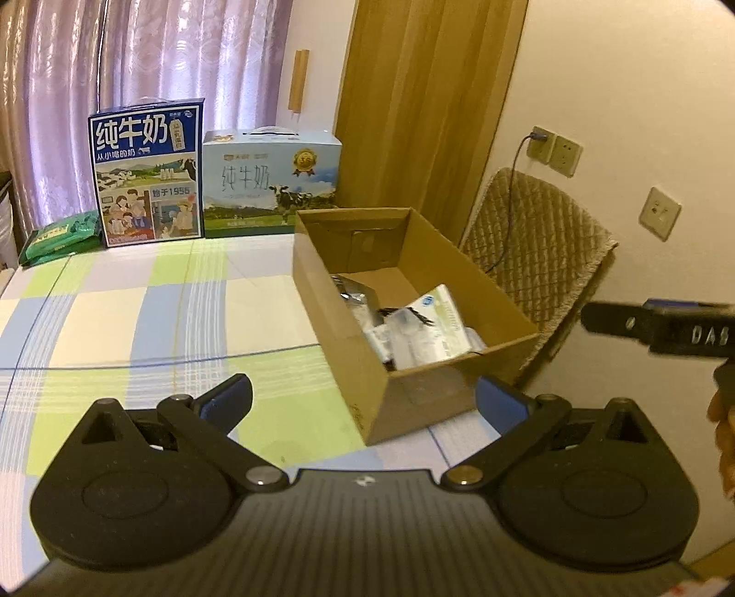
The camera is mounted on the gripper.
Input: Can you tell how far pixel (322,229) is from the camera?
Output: From the viewpoint of this photo, pixel (322,229) is 550 mm away.
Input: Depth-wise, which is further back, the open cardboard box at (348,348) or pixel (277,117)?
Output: Looking at the open cardboard box at (348,348) and pixel (277,117), the one further back is pixel (277,117).
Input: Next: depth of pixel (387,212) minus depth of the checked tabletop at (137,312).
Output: The extra depth of pixel (387,212) over the checked tabletop at (137,312) is 122 mm.
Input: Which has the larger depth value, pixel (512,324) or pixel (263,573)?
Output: Seen from the camera, of pixel (512,324) and pixel (263,573) the further one is pixel (512,324).
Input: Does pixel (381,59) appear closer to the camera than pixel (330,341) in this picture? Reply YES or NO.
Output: NO
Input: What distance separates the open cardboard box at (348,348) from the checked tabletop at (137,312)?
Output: The direct distance between the open cardboard box at (348,348) and the checked tabletop at (137,312) works out to 354 mm.
